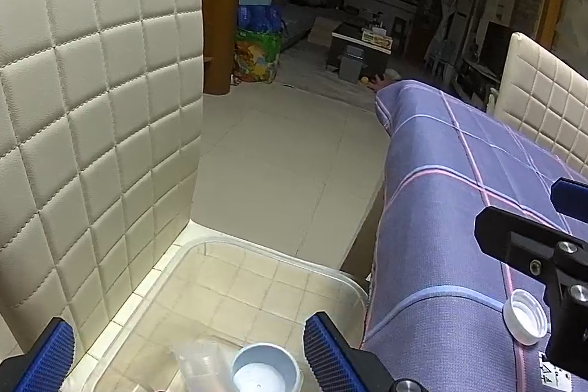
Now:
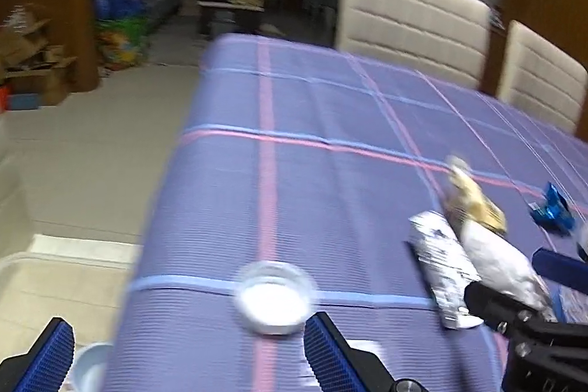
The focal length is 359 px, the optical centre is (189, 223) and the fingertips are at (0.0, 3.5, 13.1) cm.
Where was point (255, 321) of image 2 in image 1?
[521, 332]
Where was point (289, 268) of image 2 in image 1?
[529, 297]
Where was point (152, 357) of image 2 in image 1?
[461, 350]
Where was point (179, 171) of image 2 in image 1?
[430, 200]
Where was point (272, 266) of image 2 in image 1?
[520, 293]
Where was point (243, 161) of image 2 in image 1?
[475, 205]
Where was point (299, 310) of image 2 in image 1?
[539, 329]
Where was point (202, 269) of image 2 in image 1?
[475, 286]
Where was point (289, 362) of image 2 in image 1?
[533, 367]
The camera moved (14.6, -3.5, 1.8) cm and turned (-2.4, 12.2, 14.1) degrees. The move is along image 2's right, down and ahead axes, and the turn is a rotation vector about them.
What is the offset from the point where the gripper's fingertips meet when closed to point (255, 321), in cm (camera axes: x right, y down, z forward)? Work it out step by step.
Match in image 1: (521, 332)
Lens distortion: too large to triangulate
Depth ≈ 16.4 cm
Right of the camera ≈ 3.2 cm
Down from the camera ≈ 4.7 cm
Offset = (right, down, depth) − fingertips = (3.2, 4.7, 16.4) − (0.0, 3.5, 13.1) = (3.2, 1.2, 3.3) cm
Between the fingers? no
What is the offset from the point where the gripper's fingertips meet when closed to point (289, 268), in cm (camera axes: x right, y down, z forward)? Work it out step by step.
Match in image 1: (529, 297)
Lens distortion: too large to triangulate
Depth ≈ 18.6 cm
Right of the camera ≈ 5.4 cm
Down from the camera ≈ 2.4 cm
Offset = (right, down, depth) − fingertips = (5.4, 2.4, 18.6) − (0.0, 3.5, 13.1) = (5.4, -1.1, 5.5) cm
Between the fingers? no
